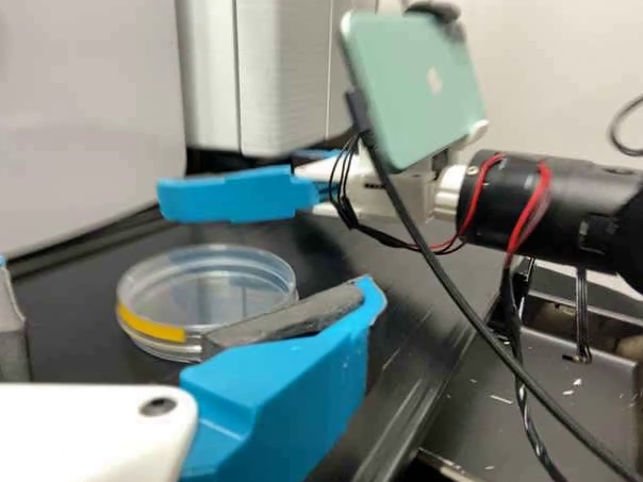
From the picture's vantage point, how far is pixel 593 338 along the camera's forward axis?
521mm

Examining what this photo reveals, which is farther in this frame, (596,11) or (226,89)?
(596,11)

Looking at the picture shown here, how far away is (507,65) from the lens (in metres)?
0.717

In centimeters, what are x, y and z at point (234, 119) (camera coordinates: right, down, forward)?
(-9.4, -13.2, 51.7)

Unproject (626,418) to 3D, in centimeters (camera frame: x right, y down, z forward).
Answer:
(27.4, 15.9, 43.4)

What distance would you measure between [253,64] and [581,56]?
0.474m

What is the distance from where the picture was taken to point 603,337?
1.701ft

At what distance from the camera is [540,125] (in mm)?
721

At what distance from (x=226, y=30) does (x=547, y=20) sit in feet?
1.531

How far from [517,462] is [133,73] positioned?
469mm

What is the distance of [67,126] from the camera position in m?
0.392

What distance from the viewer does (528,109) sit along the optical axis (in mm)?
721

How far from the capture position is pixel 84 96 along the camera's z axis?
401mm

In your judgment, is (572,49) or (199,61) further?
(572,49)

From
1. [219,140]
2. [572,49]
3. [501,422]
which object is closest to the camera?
[501,422]

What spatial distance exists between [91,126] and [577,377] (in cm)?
52.0

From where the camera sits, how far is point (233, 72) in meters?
0.496

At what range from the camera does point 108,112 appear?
1.391 feet

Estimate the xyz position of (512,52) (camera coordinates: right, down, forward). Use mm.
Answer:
(282, -278, 708)

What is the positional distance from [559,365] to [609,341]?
63mm

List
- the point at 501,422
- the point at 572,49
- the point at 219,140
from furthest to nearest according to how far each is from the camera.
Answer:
the point at 572,49
the point at 219,140
the point at 501,422

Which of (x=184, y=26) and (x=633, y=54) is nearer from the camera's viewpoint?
(x=184, y=26)
